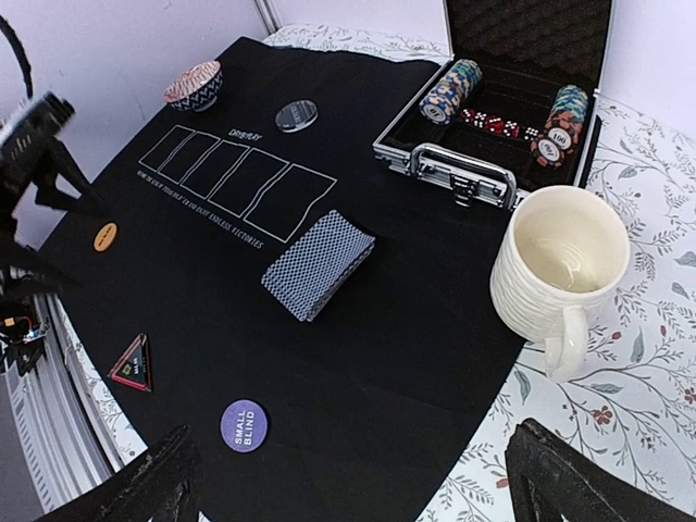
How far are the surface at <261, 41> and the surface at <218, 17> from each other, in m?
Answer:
roughly 0.114 m
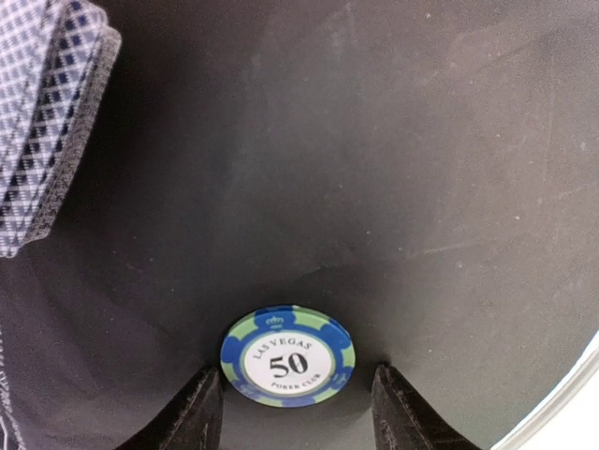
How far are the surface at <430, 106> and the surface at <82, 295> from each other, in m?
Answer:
roughly 0.110 m
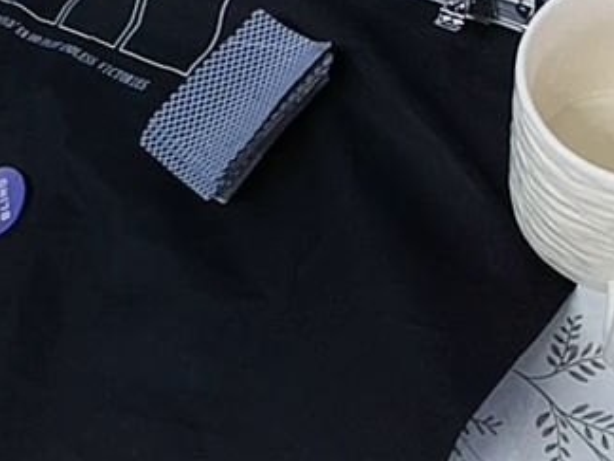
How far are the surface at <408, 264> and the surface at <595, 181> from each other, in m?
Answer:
roughly 0.103 m
